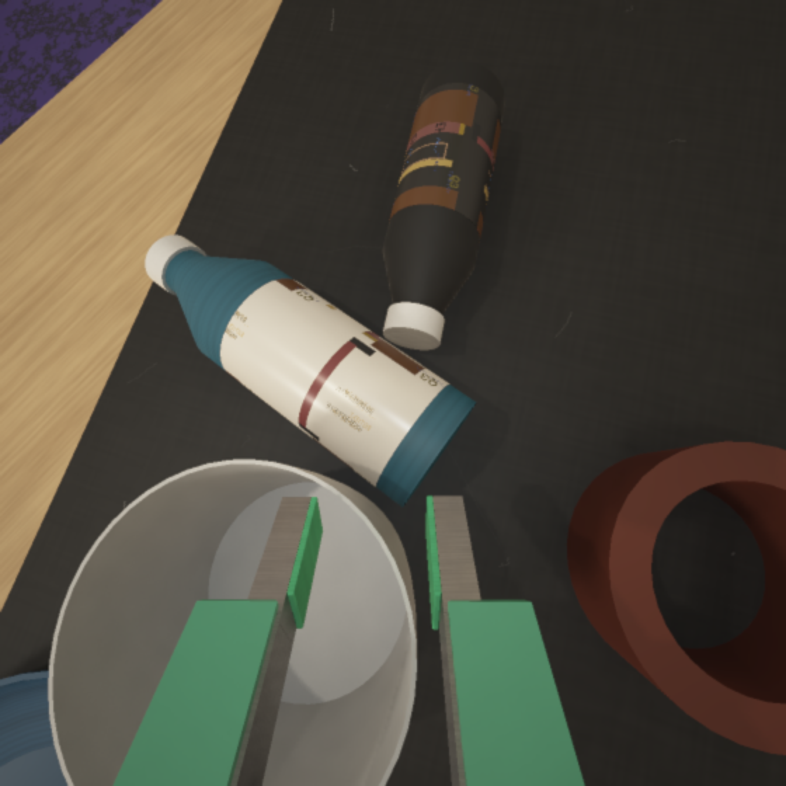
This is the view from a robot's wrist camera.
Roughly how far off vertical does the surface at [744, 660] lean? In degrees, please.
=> 0
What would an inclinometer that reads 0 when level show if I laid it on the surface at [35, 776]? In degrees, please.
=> 0
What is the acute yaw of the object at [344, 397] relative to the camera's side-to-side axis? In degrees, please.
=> 37
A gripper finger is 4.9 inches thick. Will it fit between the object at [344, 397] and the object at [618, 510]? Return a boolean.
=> false
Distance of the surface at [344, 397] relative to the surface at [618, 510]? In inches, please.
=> 4.7
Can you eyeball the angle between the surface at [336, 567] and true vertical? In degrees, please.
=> 90
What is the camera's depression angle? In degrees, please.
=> 76
